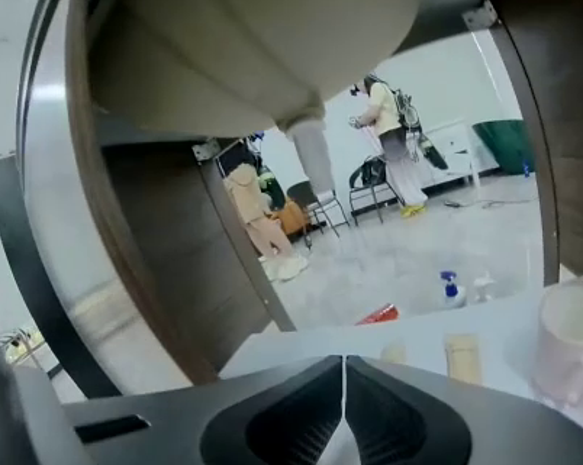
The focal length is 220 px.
Is the spot at x=503, y=113 out past 4.2m from the camera? (Y/N)

N

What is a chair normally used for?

Sitting on

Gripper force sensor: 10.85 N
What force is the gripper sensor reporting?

The gripper force sensor reports 10.85 N.

How far is the spot at x=511, y=157 from me, looking through this camera, in metres?

1.60m

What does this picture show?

A gripper's-eye view from inside a dark wood-like cabinet, looking out at a bright room with people and chairs.

Need the farther of the point at pixel x=466, y=357 and the spot at x=431, y=176 from the camera.

the spot at x=431, y=176

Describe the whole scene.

The camera looks out from inside a cabinet with dark wood-like sides, with a pale rounded basin-like shape and a pipe overhead and black gripper jaws at the bottom. A spray bottle with a blue top and a red item are near the cabinet opening. Beyond them is a bright room with a shiny pale floor, where people stand near some dark chairs.

